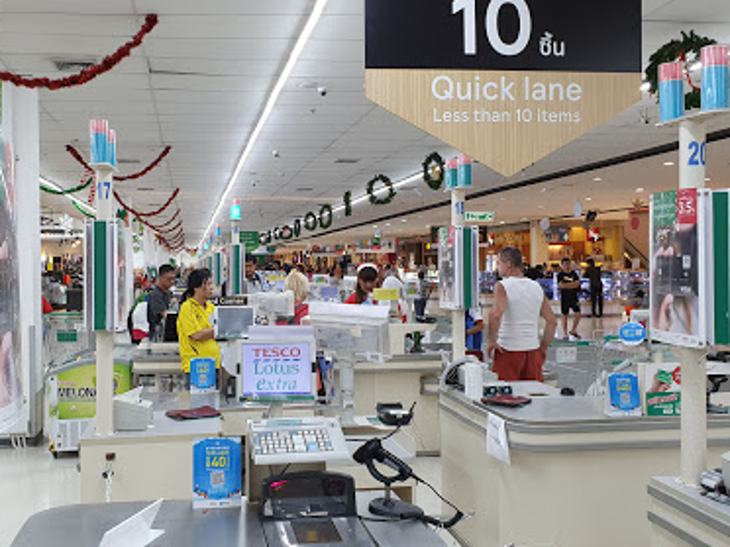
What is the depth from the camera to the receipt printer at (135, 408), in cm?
380.5
